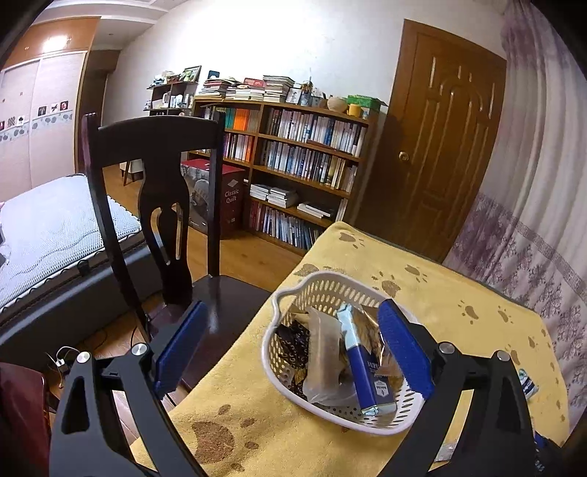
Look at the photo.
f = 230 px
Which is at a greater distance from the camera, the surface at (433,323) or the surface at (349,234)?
surface at (349,234)

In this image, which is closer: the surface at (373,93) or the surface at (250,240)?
surface at (373,93)

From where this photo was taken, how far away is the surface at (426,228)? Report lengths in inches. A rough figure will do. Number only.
58

